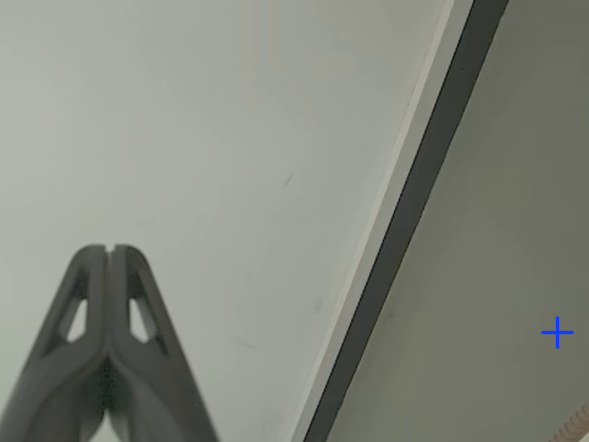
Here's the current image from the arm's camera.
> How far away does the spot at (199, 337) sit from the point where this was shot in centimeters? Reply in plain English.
88.8 centimetres, roughly.
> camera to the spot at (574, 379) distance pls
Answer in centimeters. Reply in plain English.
About 65.6 centimetres from the camera.
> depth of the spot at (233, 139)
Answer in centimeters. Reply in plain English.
Roughly 73.7 centimetres.
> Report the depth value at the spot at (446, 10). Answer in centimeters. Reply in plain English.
That's 73.7 centimetres.
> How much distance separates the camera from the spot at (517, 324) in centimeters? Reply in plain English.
About 72.7 centimetres.
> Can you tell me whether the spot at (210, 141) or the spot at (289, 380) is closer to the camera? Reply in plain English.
The spot at (210, 141), it seems.
